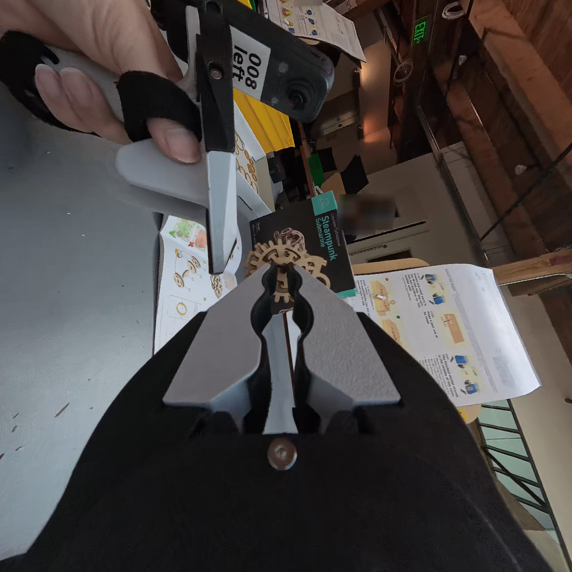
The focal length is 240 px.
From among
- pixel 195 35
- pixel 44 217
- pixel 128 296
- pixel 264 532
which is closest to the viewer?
pixel 264 532

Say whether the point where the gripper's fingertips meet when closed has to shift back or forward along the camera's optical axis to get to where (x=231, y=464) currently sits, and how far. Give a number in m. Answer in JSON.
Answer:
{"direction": "back", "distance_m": 0.105}

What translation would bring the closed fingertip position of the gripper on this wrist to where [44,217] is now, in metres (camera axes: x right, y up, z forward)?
(-0.157, 0.032, 0.004)

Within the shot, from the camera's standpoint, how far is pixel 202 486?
0.05 meters

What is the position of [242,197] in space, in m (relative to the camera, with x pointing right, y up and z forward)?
(-0.085, 0.174, 0.472)

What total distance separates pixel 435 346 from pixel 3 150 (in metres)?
0.62

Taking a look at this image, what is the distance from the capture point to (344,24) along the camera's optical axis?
42.93 inches

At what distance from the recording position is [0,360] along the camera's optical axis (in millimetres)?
124

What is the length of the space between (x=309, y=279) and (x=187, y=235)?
0.21 m

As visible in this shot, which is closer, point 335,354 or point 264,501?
point 264,501

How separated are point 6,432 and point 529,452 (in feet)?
15.30

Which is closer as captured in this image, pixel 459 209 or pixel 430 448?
pixel 430 448

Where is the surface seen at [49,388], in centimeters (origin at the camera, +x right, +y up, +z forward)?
(-13.7, -6.0, 14.0)

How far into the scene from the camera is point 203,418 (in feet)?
0.20

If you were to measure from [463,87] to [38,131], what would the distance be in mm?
6273

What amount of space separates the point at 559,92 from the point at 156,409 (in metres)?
4.50

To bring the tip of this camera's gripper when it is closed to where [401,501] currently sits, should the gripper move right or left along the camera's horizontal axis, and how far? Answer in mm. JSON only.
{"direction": "right", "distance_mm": 23}

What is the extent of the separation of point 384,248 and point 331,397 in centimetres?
515.9

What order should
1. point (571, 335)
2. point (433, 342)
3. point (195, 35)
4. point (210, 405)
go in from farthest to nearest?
point (571, 335) → point (433, 342) → point (195, 35) → point (210, 405)

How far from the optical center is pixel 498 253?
13.012 feet

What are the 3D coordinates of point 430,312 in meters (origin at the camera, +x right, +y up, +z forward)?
(0.308, -0.056, 0.511)

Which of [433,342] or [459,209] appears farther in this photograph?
[459,209]

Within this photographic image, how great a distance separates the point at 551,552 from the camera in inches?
109.54

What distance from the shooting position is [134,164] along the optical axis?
0.12m

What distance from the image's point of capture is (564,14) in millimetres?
2424

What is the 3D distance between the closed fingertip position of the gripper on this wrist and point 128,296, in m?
0.14

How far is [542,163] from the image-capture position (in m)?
3.04
